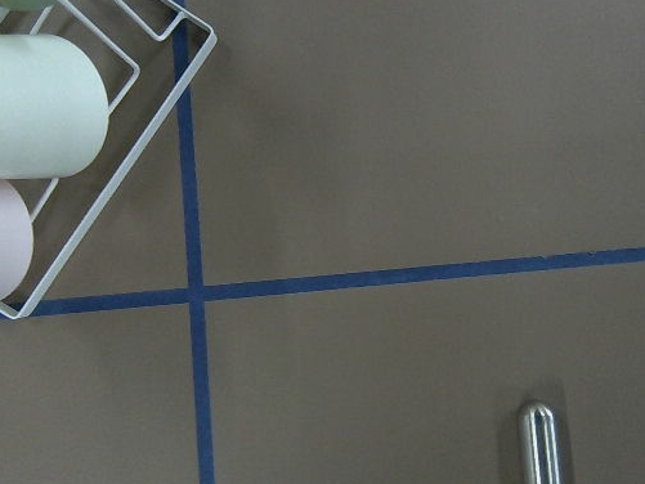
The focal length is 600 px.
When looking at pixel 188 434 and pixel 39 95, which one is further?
pixel 188 434

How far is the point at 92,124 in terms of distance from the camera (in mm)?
309

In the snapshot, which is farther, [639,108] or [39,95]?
[639,108]

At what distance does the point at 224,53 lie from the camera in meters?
0.41

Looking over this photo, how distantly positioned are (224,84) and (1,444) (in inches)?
10.94

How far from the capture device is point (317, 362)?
1.310ft

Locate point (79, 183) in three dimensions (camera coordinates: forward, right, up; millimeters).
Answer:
(406, -162, 39)

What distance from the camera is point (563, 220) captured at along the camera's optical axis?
0.40 meters

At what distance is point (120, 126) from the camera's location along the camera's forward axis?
40.6 centimetres

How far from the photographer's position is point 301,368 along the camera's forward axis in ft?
1.31

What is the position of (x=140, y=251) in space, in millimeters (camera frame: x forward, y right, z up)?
(404, -120, -6)

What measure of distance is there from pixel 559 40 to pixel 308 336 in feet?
0.88

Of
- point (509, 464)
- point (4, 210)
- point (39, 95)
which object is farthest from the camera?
point (509, 464)

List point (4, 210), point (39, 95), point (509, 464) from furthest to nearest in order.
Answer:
point (509, 464) → point (4, 210) → point (39, 95)

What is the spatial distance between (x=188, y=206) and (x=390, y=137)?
5.67 inches

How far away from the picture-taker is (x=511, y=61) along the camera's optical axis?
405 millimetres

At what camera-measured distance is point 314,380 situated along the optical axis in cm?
39.9

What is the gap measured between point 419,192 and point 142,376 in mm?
220

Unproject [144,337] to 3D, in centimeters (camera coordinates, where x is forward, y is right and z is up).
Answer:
(40.2, -11.7, -6.3)

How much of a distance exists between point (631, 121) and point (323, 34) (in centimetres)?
22.1

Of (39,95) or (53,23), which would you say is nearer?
(39,95)

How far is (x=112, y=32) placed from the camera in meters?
0.41

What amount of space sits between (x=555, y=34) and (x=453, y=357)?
9.19 inches
